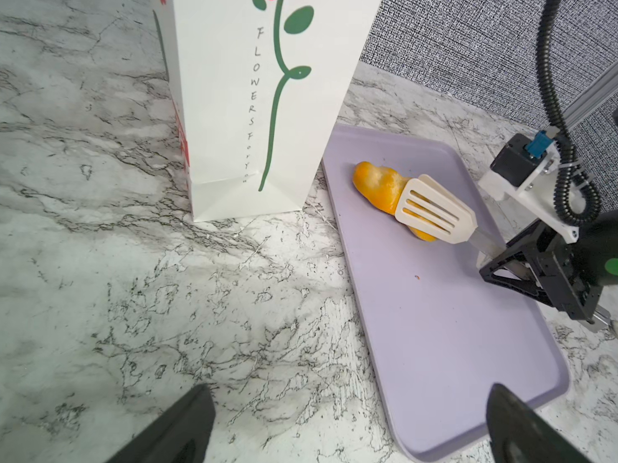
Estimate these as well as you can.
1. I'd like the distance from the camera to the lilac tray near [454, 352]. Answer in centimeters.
28.4cm.
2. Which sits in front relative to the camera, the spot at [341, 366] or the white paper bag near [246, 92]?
The white paper bag near [246, 92].
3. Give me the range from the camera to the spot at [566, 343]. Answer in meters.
0.340m.
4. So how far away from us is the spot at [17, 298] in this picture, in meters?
0.221m.
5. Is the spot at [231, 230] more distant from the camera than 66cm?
No.
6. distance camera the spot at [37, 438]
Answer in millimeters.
188mm.
